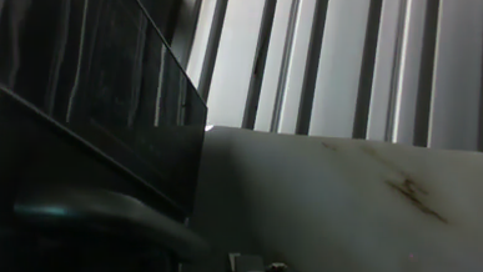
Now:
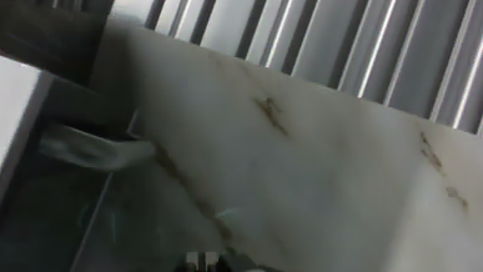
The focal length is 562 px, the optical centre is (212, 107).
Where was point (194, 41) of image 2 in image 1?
[300, 132]
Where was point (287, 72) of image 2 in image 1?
[421, 145]
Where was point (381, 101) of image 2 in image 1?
out of view
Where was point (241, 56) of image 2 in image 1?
[359, 137]
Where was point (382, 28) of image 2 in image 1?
out of view
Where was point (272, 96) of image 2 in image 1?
[410, 175]
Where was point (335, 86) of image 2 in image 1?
out of view
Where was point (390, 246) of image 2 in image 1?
out of view
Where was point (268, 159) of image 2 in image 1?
[427, 254]
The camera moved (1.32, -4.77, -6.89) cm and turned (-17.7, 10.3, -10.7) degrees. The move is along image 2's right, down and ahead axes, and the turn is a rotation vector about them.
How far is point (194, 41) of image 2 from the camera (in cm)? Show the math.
Match in image 1: (300, 132)
Lens distortion: small
Corrected for the turn = (300, 132) rotated by (17.7, -10.3, 10.7) degrees = (209, -37)
Disparity in y = -37 - 41 = -78 px
Pixels from centre = -37 - 107 = -144 px
Depth = (focal length × move down - pixels from centre × move ahead) / disparity = (562 × (-4.77) - (-144) × (-6.89)) / (-78) = (-2680.74 - 992.16) / (-78) = -3672.9 / (-78) = 47.1 cm
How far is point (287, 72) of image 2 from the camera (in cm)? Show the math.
Match in image 1: (421, 145)
Lens distortion: small
Corrected for the turn = (421, 145) rotated by (17.7, -10.3, 10.7) degrees = (320, 0)
Disparity in y = 0 - 72 = -72 px
Pixels from centre = 0 - 107 = -107 px
Depth = (focal length × move down - pixels from centre × move ahead) / disparity = (562 × (-4.77) - (-107) × (-6.89)) / (-72) = (-2680.74 - 737.23) / (-72) = -3417.97 / (-72) = 47.5 cm
